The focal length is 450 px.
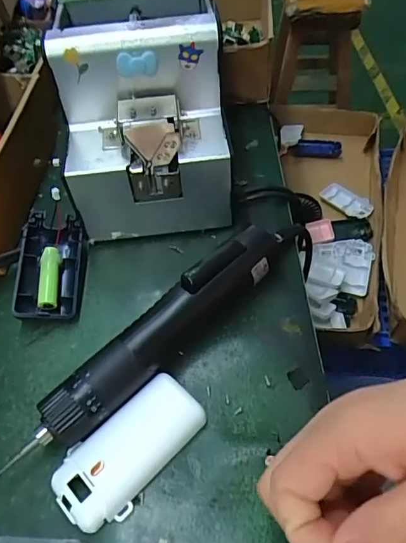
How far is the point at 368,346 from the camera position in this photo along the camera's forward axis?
658mm

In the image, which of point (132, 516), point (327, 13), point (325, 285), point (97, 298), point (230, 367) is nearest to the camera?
point (132, 516)

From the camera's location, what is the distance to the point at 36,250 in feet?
1.180

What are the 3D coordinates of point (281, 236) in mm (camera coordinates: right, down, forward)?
(62, -28, 354)

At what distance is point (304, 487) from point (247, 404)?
98 mm

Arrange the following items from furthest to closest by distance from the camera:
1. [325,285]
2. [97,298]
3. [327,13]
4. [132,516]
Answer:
[327,13], [325,285], [97,298], [132,516]

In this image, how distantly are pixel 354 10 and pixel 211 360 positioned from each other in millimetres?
1026

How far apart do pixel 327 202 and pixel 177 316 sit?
60.6 centimetres

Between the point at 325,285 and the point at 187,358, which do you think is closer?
the point at 187,358

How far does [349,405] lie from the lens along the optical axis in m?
0.209

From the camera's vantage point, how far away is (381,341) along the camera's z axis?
0.677 metres

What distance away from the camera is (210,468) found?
26.9cm

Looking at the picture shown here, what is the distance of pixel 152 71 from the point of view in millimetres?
315

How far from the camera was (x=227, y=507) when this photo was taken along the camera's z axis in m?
0.258

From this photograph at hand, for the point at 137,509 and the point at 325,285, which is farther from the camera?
the point at 325,285

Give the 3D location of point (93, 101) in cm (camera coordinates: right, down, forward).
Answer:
(-8.2, -12.7, 33.1)

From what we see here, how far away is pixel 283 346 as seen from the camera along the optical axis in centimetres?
31.3

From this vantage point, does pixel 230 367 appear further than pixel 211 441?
Yes

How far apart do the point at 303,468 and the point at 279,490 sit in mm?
15

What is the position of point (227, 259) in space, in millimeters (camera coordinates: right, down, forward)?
(17, -8, 313)

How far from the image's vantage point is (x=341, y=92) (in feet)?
4.051

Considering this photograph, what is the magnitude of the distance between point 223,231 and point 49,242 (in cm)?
14.5

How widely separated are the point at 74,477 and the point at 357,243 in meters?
0.609
